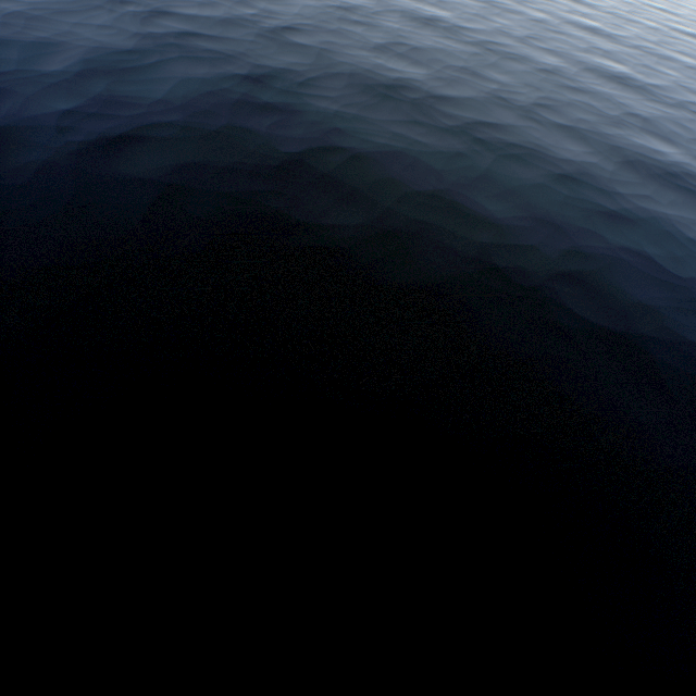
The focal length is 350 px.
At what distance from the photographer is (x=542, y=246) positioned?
52.7 feet

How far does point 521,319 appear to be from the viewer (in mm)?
13141

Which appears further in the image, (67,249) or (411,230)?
(411,230)

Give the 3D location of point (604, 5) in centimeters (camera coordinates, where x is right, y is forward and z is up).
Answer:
(4388, 5962, 5860)

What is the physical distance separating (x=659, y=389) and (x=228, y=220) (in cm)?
1694

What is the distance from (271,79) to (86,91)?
9913mm

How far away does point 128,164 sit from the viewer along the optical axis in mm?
14438

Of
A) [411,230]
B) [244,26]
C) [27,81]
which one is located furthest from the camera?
[244,26]

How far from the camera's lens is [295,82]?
21.6 metres

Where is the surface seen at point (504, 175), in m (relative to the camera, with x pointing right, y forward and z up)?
(8.67, 19.34, 9.58)

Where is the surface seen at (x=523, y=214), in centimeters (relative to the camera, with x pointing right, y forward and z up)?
(877, 1738, 665)

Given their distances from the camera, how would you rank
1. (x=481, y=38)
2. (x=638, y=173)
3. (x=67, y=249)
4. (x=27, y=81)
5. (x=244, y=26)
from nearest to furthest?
(x=67, y=249) → (x=27, y=81) → (x=638, y=173) → (x=244, y=26) → (x=481, y=38)

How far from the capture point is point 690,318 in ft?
48.8

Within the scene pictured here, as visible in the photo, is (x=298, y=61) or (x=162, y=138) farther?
(x=298, y=61)

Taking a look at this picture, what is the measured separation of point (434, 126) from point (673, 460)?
20661mm

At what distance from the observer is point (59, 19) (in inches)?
834

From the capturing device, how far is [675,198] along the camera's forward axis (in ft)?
70.1

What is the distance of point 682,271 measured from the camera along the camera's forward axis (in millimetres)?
16812

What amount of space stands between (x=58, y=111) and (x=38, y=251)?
9.38 meters

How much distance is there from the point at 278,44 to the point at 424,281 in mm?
23621

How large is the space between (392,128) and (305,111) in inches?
200

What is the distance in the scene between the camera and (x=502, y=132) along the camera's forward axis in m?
22.6

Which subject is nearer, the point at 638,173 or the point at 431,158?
the point at 431,158
